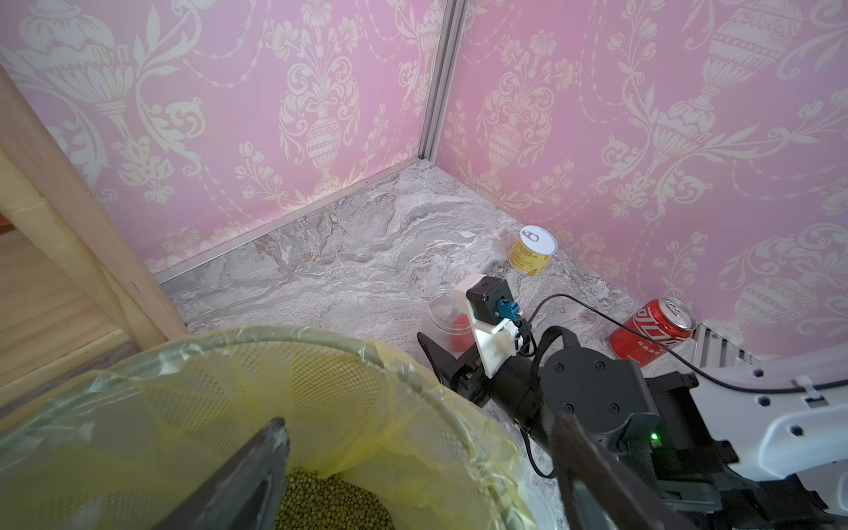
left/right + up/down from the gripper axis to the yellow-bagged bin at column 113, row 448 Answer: Left by 5.4 inches / down by 1.7 inches.
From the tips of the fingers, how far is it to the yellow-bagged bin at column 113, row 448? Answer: 5.8 inches.
